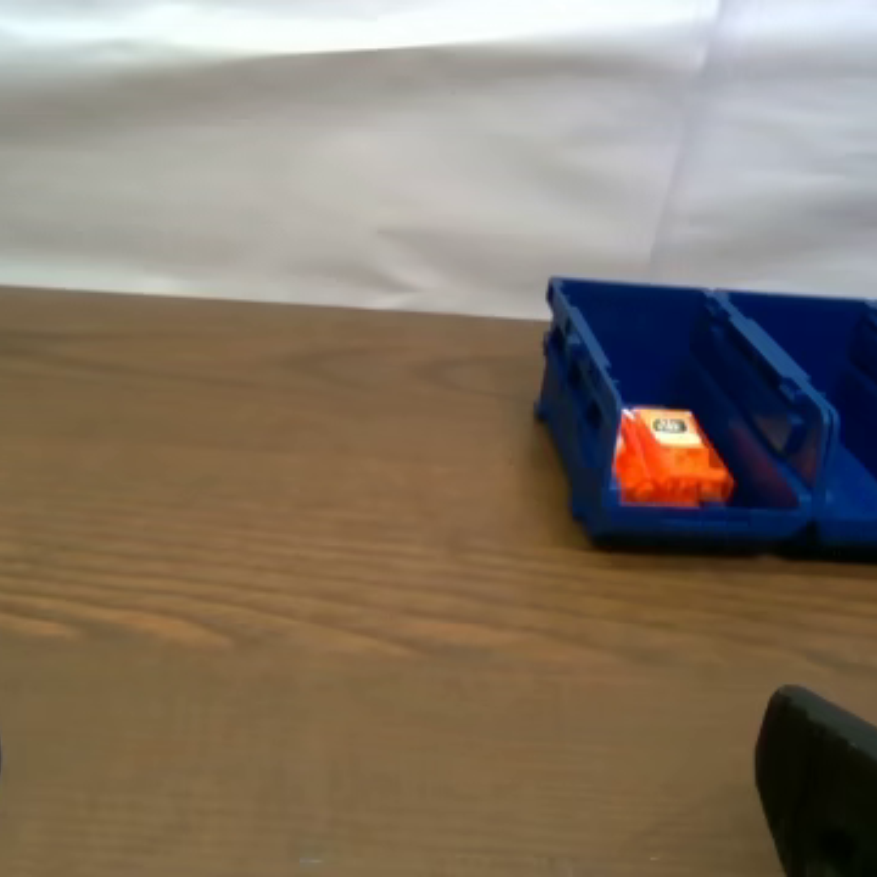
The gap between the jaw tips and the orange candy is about 0.316 m.
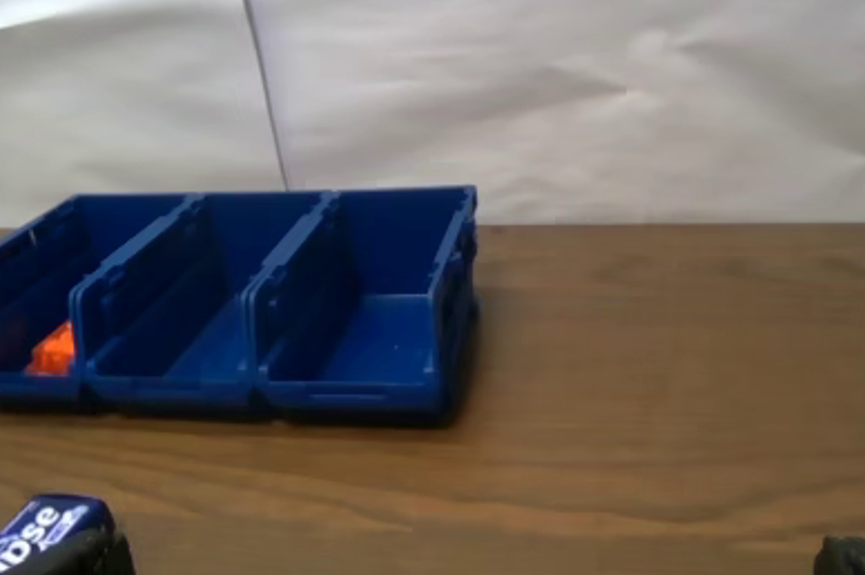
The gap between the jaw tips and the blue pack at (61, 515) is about 0.289 m.
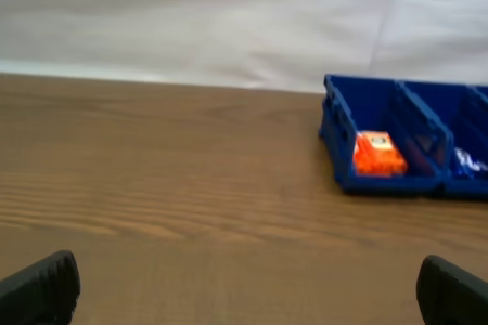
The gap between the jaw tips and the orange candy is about 0.318 m.
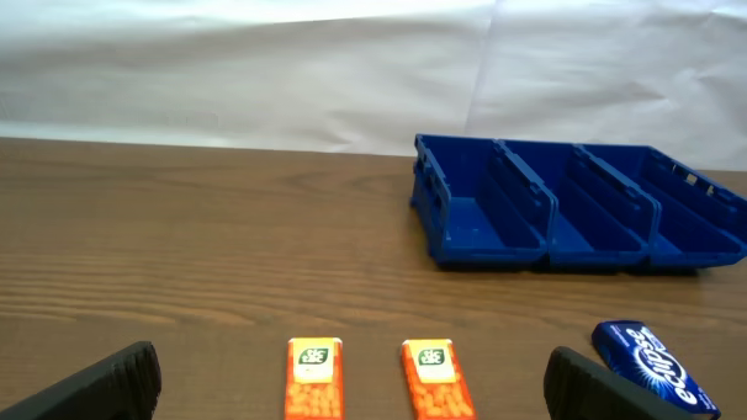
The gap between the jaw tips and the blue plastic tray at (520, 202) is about 0.349 m.
